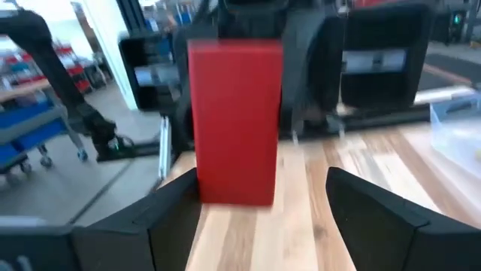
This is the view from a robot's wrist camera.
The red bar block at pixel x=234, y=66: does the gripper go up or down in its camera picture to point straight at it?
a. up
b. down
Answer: a.
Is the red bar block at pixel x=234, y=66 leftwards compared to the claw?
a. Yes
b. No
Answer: a.
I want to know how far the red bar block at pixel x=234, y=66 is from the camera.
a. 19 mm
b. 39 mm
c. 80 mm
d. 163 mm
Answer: c.
